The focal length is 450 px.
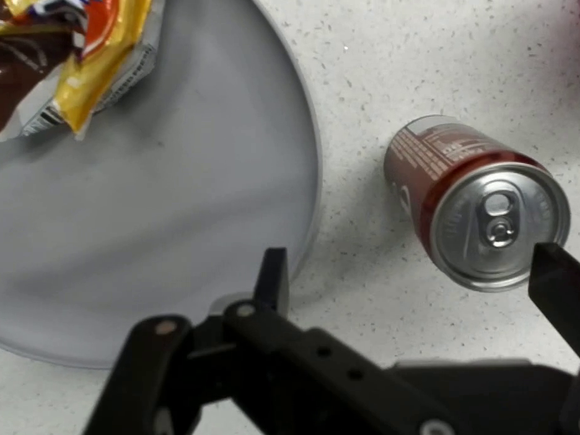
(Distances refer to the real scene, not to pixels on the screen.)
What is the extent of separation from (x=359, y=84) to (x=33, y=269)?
0.229 metres

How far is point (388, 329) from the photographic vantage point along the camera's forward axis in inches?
12.16

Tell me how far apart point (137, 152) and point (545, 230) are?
213mm

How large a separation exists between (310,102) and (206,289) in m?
0.136

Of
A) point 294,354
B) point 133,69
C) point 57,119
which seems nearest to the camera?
point 294,354

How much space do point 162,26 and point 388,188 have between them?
153 mm

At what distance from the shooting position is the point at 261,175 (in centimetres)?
26.5

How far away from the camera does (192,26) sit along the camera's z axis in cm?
23.8

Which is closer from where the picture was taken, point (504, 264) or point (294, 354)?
point (294, 354)

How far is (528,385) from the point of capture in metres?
0.085

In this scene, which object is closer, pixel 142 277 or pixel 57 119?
pixel 57 119

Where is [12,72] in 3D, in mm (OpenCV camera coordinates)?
(-127, -66, 217)

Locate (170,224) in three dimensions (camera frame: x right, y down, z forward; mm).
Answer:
(-72, 4, 280)

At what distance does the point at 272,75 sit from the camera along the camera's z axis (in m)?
0.242

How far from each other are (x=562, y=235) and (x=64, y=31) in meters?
0.230

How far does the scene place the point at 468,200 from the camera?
0.163m

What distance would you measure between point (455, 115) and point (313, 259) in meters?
0.123

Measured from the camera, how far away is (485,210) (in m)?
0.164

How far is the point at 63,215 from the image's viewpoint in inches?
11.03

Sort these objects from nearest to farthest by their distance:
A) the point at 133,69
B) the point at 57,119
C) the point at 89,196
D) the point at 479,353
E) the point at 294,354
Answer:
the point at 294,354
the point at 133,69
the point at 57,119
the point at 89,196
the point at 479,353

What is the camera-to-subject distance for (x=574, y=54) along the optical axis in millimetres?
239

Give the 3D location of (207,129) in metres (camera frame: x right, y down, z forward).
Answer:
(-0.046, -0.049, 0.258)

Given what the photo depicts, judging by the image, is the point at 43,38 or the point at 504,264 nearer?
the point at 504,264
